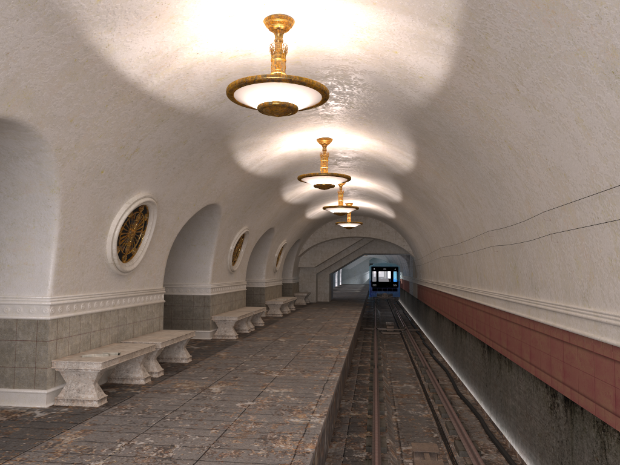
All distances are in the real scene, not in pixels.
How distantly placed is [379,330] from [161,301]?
14.8 meters

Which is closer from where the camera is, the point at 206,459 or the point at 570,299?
the point at 206,459

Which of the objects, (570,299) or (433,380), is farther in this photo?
(433,380)

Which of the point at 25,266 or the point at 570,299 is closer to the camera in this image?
the point at 570,299

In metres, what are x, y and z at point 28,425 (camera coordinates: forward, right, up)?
(5.29, -2.77, -1.90)

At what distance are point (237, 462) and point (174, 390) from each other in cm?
281

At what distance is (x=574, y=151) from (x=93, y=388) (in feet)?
18.0

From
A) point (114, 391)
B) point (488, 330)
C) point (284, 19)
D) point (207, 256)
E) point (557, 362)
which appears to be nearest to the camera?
point (284, 19)

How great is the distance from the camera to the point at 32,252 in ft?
20.1

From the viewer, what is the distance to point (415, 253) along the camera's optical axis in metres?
22.9

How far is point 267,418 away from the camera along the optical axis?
5.64 m

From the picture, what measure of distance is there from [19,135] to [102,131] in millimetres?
918

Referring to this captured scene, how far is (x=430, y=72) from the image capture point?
18.2 ft

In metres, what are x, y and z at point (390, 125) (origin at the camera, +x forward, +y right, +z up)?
(8.26, 1.23, 1.64)

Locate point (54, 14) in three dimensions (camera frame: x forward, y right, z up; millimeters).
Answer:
(4152, -1978, 1683)

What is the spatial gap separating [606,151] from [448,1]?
1.61 meters

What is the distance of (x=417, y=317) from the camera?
85.0 ft

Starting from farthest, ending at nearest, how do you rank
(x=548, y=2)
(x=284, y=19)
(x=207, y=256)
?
(x=207, y=256) > (x=284, y=19) > (x=548, y=2)

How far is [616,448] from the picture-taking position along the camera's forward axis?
4543 millimetres

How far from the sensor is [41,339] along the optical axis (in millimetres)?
6063

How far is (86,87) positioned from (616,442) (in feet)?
18.8

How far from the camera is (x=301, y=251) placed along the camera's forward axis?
965 inches

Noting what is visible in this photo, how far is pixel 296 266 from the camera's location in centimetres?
2477
